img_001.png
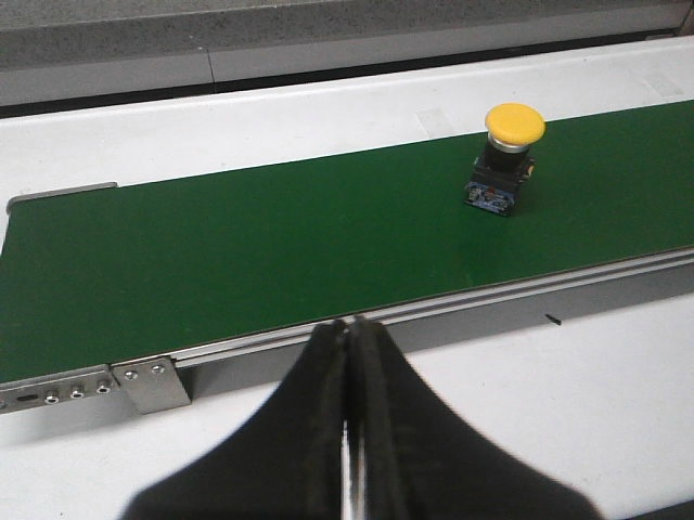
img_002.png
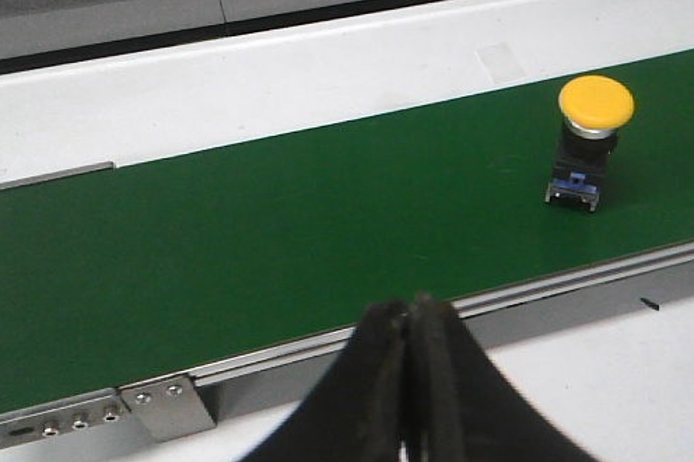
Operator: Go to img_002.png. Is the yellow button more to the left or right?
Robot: right
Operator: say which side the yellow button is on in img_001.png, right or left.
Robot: right
